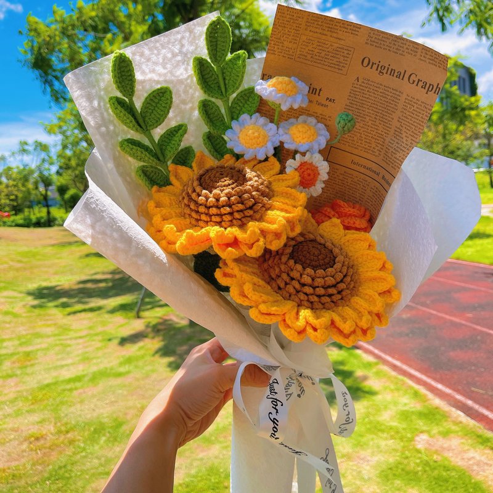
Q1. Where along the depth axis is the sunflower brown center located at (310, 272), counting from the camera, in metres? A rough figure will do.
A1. Around 0.47m.

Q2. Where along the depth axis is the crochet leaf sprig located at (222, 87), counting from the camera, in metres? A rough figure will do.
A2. Around 0.51m.

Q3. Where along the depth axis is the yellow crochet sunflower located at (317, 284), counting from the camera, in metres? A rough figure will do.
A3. Around 0.46m.

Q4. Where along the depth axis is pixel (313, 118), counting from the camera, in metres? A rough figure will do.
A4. Around 0.51m.

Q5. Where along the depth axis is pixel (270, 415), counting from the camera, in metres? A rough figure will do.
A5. Around 0.50m.

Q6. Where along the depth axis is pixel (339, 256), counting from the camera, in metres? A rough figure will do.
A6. Around 0.48m.

